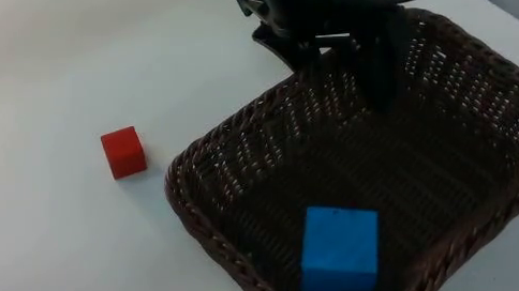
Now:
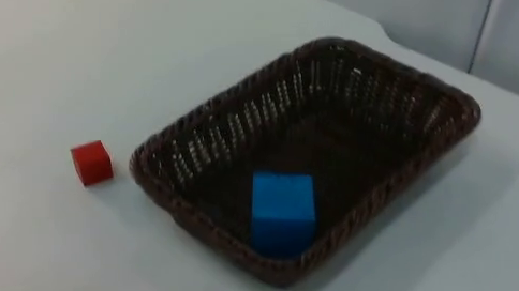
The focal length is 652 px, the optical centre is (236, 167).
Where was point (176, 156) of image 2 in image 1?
[219, 164]
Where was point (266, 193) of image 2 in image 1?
[322, 234]
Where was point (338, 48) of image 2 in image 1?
[421, 23]
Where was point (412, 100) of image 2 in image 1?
[505, 101]
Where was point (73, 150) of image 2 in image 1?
[104, 138]
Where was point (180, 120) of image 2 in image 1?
[227, 121]
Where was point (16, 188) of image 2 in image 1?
[38, 175]
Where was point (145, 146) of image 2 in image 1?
[184, 157]
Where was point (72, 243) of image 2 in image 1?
[98, 254]
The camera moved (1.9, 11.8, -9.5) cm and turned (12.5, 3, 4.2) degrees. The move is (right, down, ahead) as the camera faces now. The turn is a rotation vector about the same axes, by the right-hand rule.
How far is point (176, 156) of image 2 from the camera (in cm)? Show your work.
Match in image 1: (219, 164)
Lens distortion: small
With the camera's turn undone = (219, 164) rotated by (-12.5, -3, -4.2) degrees = (189, 311)
Disparity in y = 311 - 156 = 155 px
Pixels from centre = 311 - 167 = 144 px
Depth = (focal length * move down - pixels from centre * move ahead) / disparity = (652 * 11.8 - 144 * (-9.5)) / 155 = (7693.6 - (-1368)) / 155 = 9061.6 / 155 = 58.5 cm
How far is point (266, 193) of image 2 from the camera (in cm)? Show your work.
Match in image 1: (322, 234)
Lens distortion: small
With the camera's turn undone = (322, 234) rotated by (-12.5, -3, -4.2) degrees = (301, 377)
Disparity in y = 377 - 193 = 184 px
Pixels from centre = 377 - 167 = 210 px
Depth = (focal length * move down - pixels from centre * move ahead) / disparity = (652 * 11.8 - 210 * (-9.5)) / 184 = (7693.6 - (-1995)) / 184 = 9688.6 / 184 = 52.7 cm
